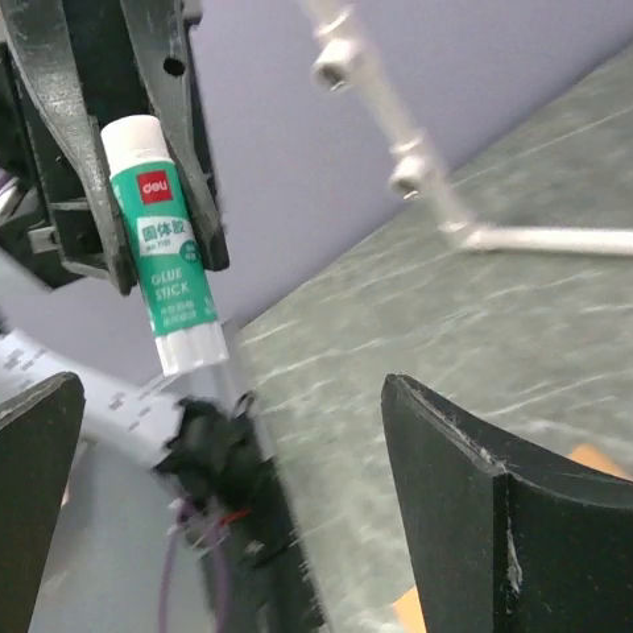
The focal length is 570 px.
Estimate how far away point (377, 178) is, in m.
0.808
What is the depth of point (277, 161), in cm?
76.0
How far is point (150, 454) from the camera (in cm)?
57.3
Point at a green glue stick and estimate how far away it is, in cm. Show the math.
Location: (141, 165)
Endpoints: (129, 118), (197, 368)
Size in the image = √((197 − 129)² + (368 − 118)²) = 259 px
Physical size ≈ 7.5 cm
Distance from the camera = focal length × physical size ÷ size in the image = 570 × 7.5 ÷ 259 = 16.5 cm
